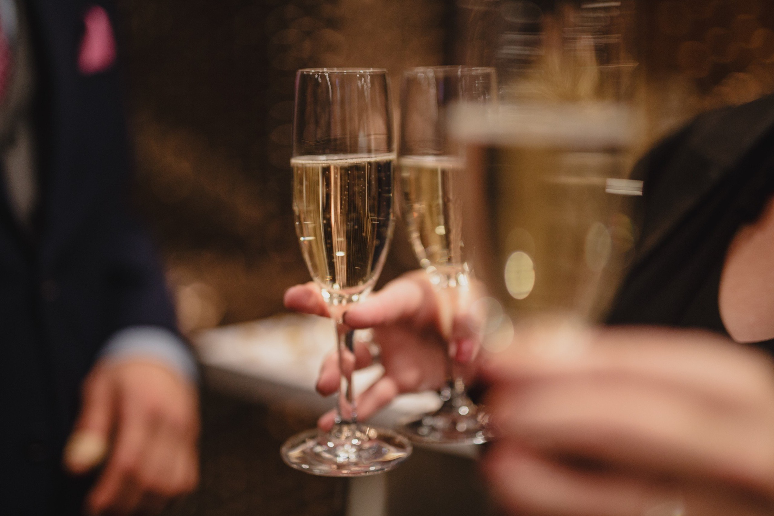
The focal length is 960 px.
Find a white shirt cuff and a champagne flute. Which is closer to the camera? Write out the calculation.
White shirt cuff: pixel (152, 349), depth ≈ 99.4 cm
Champagne flute: pixel (343, 241), depth ≈ 62.1 cm
Compare the depths: 62.1 < 99.4
Closer: champagne flute
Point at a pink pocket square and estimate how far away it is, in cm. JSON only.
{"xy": [97, 43], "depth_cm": 104.5}
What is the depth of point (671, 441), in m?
0.539
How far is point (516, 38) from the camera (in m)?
0.801
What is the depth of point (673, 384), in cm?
55.1
